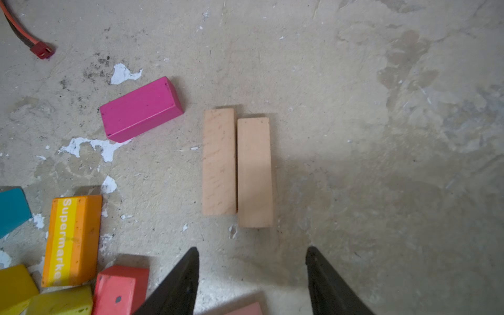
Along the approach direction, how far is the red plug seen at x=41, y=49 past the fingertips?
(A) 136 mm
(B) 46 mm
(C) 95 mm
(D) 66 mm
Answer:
A
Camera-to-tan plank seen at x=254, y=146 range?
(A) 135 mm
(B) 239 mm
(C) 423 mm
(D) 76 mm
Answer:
A
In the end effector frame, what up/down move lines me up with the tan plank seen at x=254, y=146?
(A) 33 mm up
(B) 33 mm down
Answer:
A
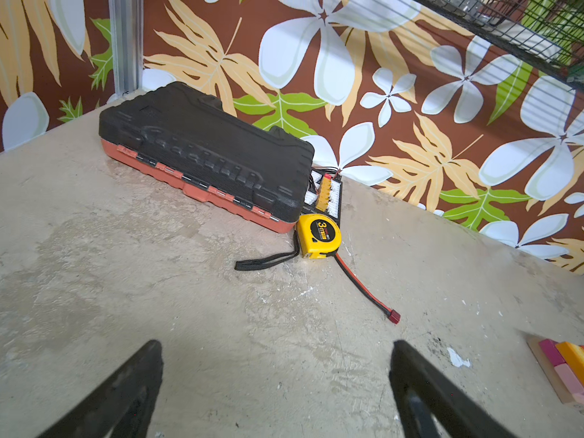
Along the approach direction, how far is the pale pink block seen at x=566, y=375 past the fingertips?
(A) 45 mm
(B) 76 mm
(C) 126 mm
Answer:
C
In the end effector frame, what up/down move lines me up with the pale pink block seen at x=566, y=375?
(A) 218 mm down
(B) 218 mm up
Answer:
A
